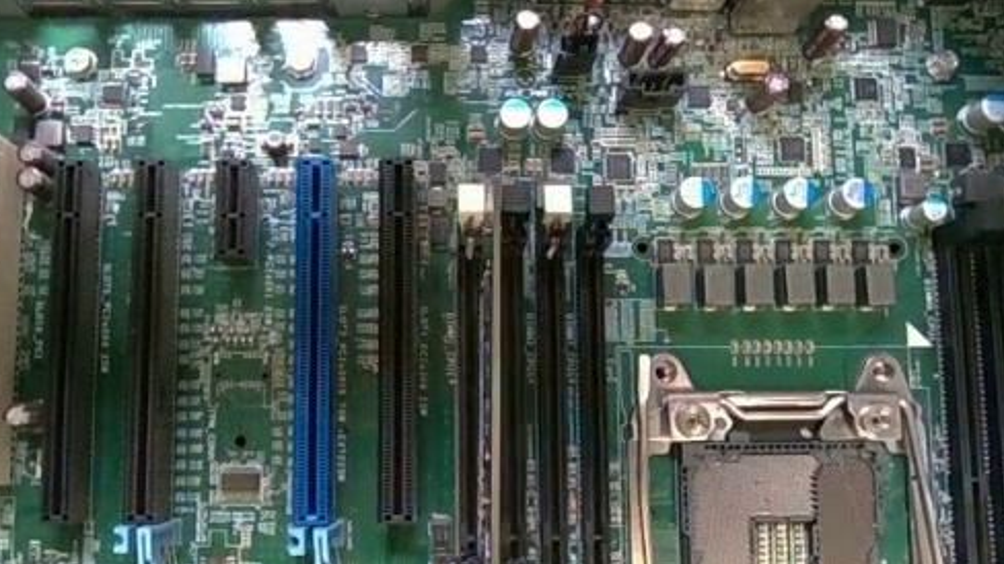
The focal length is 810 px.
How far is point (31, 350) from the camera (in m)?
0.204
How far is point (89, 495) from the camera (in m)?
0.199
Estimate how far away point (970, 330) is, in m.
0.204
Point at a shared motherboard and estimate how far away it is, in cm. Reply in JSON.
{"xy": [221, 400], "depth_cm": 20.4}
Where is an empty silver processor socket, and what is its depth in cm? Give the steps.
Pixel: (789, 554)
Opposite edges: (687, 535), (928, 491)
Span in the image = √((928 - 687)² + (535 - 491)²) = 245 px
Actual span ≈ 6.2 cm
Depth = focal length · actual span / span in the image = 810 · 6.2 / 245 = 20.5 cm
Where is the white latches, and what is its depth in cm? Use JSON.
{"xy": [474, 202], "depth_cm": 19.0}
